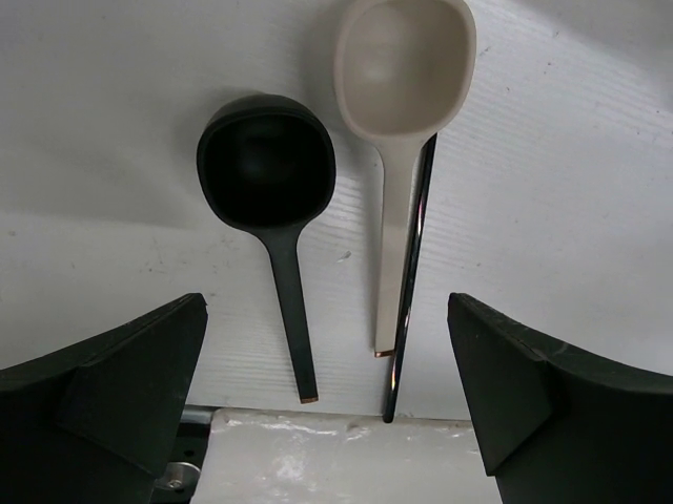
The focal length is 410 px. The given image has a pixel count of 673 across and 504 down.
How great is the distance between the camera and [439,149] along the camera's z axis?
0.17m

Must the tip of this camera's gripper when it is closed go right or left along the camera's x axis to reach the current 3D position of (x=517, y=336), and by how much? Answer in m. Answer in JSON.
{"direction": "right", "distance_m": 0.048}

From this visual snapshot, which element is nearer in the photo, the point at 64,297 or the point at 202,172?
the point at 202,172

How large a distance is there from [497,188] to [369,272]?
0.07 metres

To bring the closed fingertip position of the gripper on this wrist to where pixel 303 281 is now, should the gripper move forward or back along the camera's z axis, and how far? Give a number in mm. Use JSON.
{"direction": "forward", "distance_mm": 48}

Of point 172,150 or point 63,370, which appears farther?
point 172,150

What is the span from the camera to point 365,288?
207 millimetres

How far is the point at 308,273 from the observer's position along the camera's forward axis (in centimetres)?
19.5

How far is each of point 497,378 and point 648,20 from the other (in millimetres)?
158

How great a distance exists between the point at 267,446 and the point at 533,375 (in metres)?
0.22

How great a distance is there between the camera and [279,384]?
0.23 metres

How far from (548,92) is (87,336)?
0.758 ft

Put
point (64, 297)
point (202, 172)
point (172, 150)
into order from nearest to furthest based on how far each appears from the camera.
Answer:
point (202, 172) → point (172, 150) → point (64, 297)

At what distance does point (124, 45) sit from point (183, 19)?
2.1 cm

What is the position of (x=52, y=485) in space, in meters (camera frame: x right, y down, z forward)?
(-0.051, 0.041, 0.073)

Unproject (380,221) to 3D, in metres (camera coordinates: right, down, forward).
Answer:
(0.018, -0.017, 0.187)

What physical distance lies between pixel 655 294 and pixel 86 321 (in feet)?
1.05

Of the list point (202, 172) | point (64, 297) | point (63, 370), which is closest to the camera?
point (63, 370)

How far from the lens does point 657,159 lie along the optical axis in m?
0.20

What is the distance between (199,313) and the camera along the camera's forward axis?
0.469 feet

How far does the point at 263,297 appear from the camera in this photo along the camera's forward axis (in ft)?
0.65

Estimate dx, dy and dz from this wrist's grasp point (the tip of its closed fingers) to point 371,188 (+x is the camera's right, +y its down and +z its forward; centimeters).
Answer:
(2.0, -4.6, 2.7)

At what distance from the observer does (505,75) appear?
16.0 centimetres

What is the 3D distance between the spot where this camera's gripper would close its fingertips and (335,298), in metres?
0.06

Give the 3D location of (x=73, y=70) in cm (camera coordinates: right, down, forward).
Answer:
(-8.7, -6.1, 13.3)

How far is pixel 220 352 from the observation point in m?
0.21

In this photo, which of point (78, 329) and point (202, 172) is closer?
point (202, 172)
